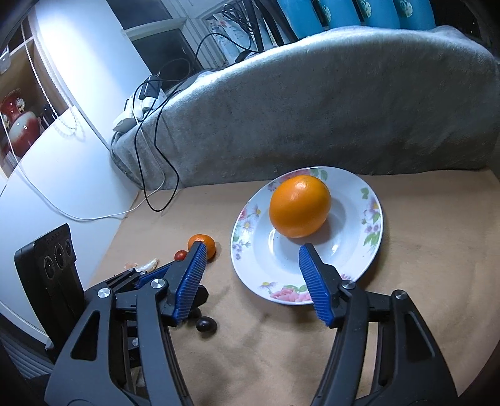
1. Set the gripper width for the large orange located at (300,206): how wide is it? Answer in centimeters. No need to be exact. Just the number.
6
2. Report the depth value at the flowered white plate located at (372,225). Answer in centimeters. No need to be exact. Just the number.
17
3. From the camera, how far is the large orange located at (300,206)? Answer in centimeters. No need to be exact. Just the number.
18
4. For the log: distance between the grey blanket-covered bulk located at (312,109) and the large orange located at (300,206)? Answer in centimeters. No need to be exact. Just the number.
12
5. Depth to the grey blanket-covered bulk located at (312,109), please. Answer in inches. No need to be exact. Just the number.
8
